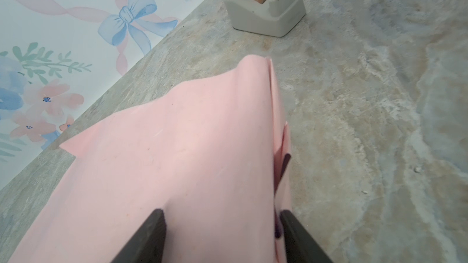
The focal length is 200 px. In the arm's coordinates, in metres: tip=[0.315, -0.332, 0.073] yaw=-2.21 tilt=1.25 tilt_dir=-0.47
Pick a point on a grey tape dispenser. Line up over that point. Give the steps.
Grey tape dispenser: at (265, 12)
Where the gripper would land: (224, 216)
Offset right in the image ≈ 0.043 m
Offset up in the image ≈ 0.229 m
Image right, in the arm's axes = (cos(yaw), sin(yaw)) = (cos(-2.21), sin(-2.21)) = (-0.597, -0.803)
Image up, in the arm's axes = (-sin(yaw), cos(yaw)) = (0.803, -0.597)
Move = offset right · image right + offset up · image up = 0.043 · (-0.597, -0.803) + 0.229 · (0.803, -0.597) = (0.158, -0.171) m
Goal = tip + move = (0.315, -0.332) + (0.158, -0.171) = (0.473, -0.503) m
Length of the move = √(0.158² + (-0.171)²) = 0.233 m
Lined up before moving (within 0.02 m)? 0.233 ≥ 0.02, so no
